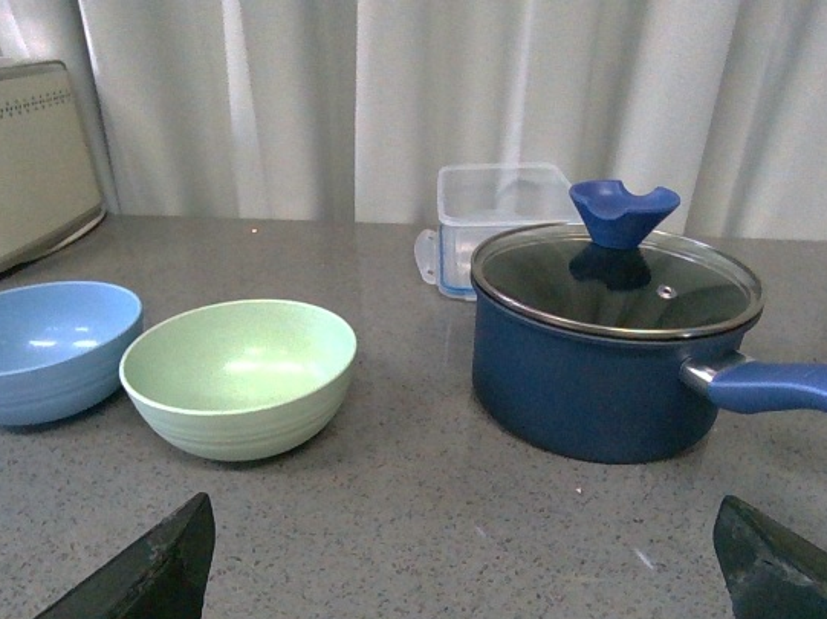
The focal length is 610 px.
1. If I wanted my jaws lined up with the green bowl at [237, 381], how far would I slide sideways in centimetres? Tell me briefly.
Should be 11.9 cm to the left.
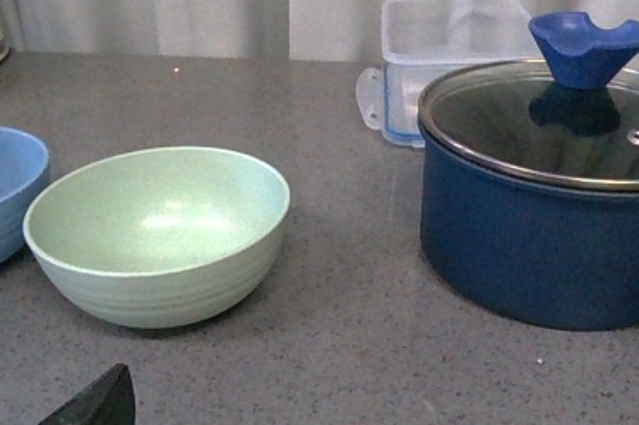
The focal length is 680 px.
2. If I wanted my jaws lined up with the green bowl at [156, 239], how far would I slide sideways in centimetres? Tell me briefly.
Should be 12.1 cm to the left.
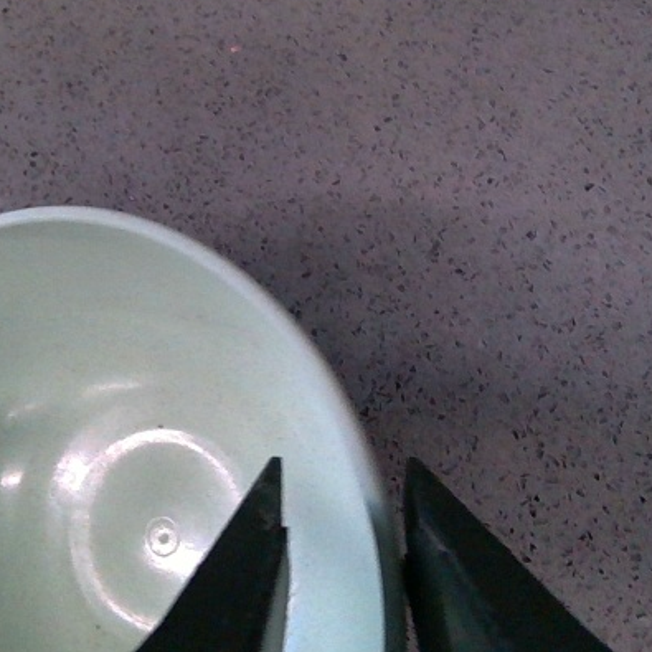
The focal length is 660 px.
3. If I wanted my jaws lined up with the green bowl at [33, 425], how far would I slide sideways in centimetres? Tell me briefly.
Should be 6.7 cm to the left.
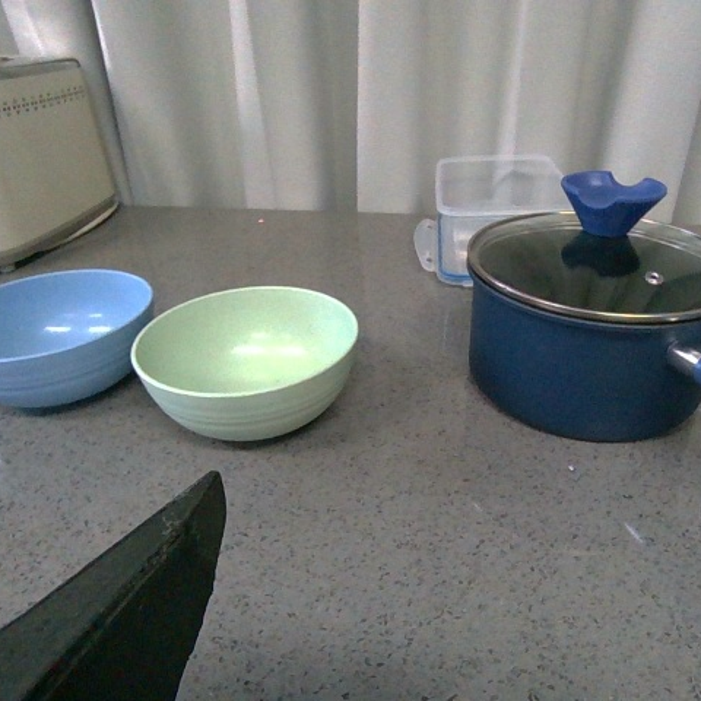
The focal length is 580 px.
4. If I wanted my jaws lined up with the green bowl at [247, 364], how far would I slide sideways in centimetres? Tell me briefly.
Should be 11.9 cm to the left.
